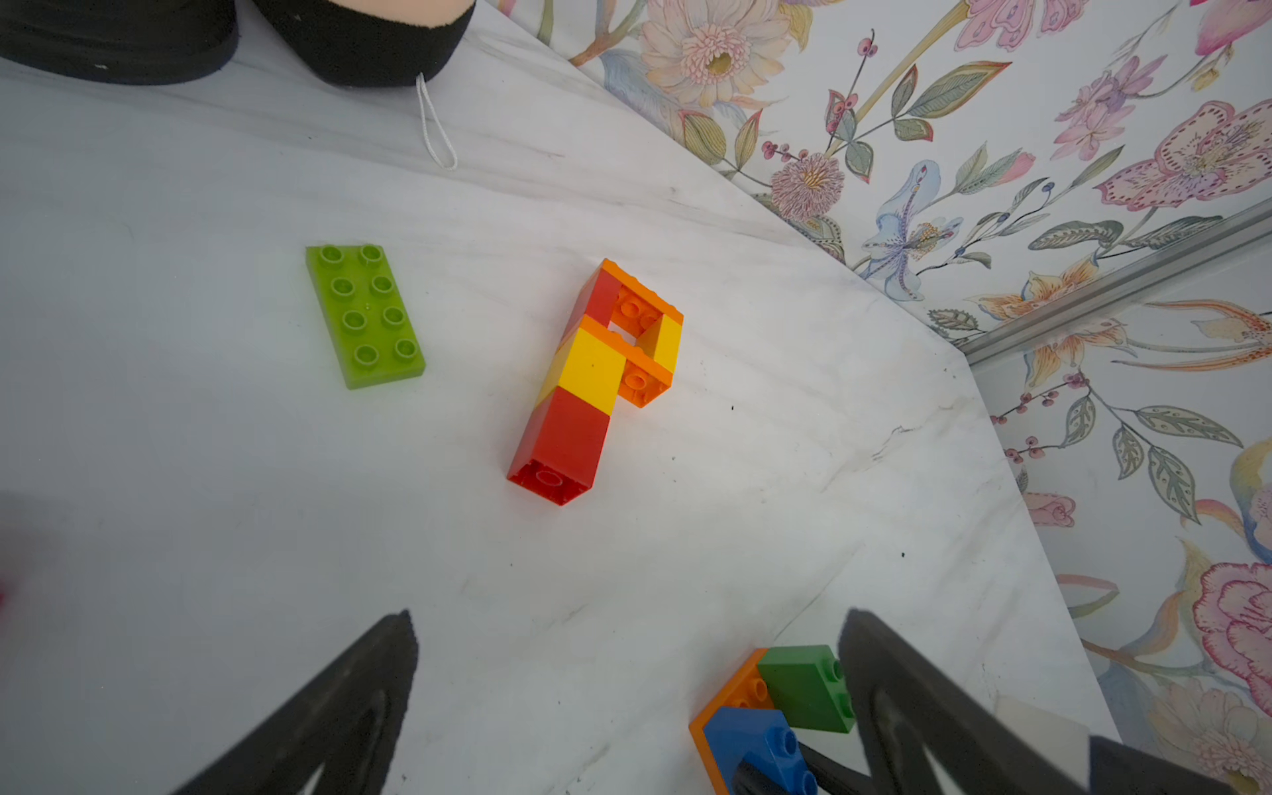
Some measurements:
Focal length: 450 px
Q1. Next: the small green brick at <801, 672> or the blue brick at <752, 735>, which is closer to the camera?
A1. blue brick

Q2. For this image, determine the depth of the lime green lego brick at <368, 321>. Report lengths in centimeters. Just the number.
A2. 19.9

Q3. Sanity check: how long is the lime green lego brick at <368, 321> really in centimeters? Just the number.
A3. 6.5

